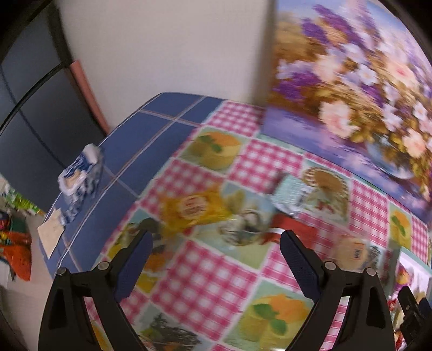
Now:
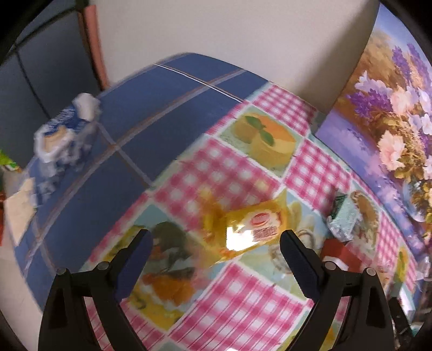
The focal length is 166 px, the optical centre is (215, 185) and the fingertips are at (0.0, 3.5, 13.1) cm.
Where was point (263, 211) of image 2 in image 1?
[192, 196]
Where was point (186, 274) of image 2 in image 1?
[159, 250]
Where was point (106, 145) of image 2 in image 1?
[109, 178]
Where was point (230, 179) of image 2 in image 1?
[186, 184]
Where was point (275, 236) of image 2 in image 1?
[204, 212]
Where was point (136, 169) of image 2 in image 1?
[129, 190]
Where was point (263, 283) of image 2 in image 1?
[214, 254]
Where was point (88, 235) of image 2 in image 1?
[101, 236]
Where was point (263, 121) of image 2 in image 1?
[214, 136]
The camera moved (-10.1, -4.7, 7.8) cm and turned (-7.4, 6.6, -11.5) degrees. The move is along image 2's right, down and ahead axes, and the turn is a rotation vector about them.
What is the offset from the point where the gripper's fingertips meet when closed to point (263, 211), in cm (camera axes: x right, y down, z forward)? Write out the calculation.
In image 1: (192, 196)
Lens distortion: small
With the camera's turn undone = (192, 196) rotated by (7.4, -6.6, 11.5) degrees = (173, 168)
Shift in x = 173 − 263 = -90 px
Pixels from centre = 173 − 215 = -42 px
Depth = (focal length × move right − pixels from centre × move ahead) ÷ shift = (166 × (-10.1) − (-42) × 7.8) ÷ (-90) = (-1676.6 − (-327.6)) ÷ (-90) = -1349 ÷ (-90) = 15.0 cm
Right of the camera ≈ 4.5 cm
Down from the camera ≈ 2.4 cm
Offset = (right, down, depth) − fingertips = (4.5, 2.4, 15.0) − (0.0, 3.5, 13.1) = (4.5, -1.1, 1.9) cm
Between the fingers? no
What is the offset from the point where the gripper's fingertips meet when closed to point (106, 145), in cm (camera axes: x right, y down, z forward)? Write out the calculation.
In image 1: (109, 178)
Lens distortion: too large to triangulate
Estimated depth ≈ 22.1 cm
Right of the camera ≈ -17.6 cm
Down from the camera ≈ -6.4 cm
Offset = (right, down, depth) − fingertips = (-17.6, -6.4, 22.1) − (0.0, 3.5, 13.1) = (-17.6, -9.9, 9.0) cm
Between the fingers? no
